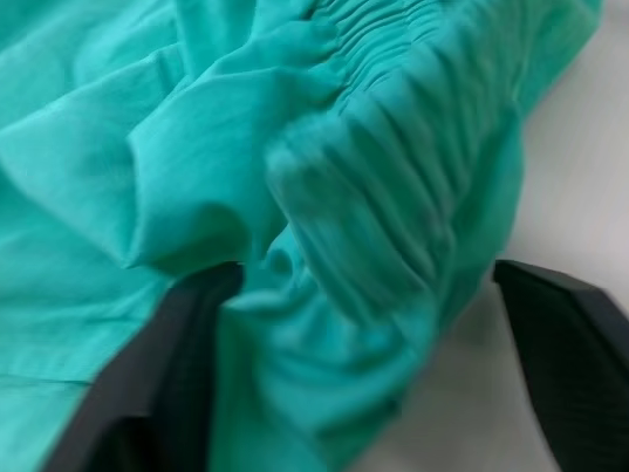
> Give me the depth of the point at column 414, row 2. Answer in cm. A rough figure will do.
9 cm.
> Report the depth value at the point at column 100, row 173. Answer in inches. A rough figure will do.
4 in.
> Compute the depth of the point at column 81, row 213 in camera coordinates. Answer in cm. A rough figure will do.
10 cm.
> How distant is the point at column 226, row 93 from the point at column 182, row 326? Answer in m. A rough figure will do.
0.05 m.
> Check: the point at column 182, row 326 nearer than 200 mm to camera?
Yes.
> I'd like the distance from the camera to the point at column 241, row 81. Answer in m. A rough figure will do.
0.09 m.
